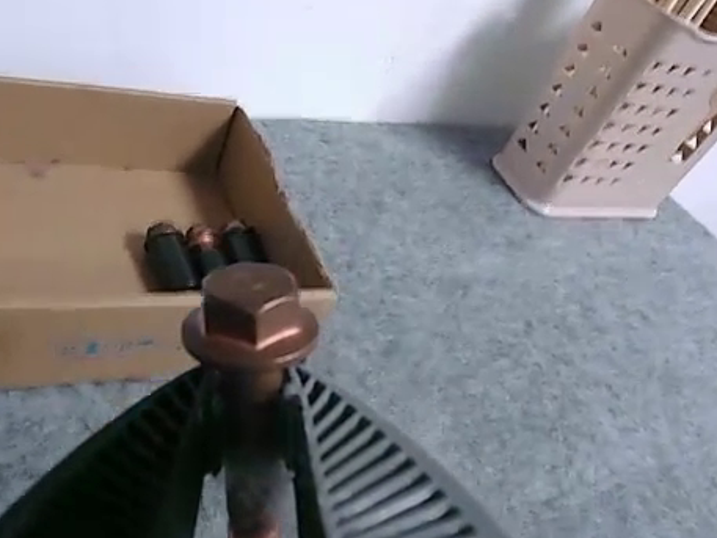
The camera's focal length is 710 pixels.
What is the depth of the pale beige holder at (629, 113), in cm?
48.9
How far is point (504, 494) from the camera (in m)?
0.328
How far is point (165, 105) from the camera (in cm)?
39.3
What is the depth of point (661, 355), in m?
0.447
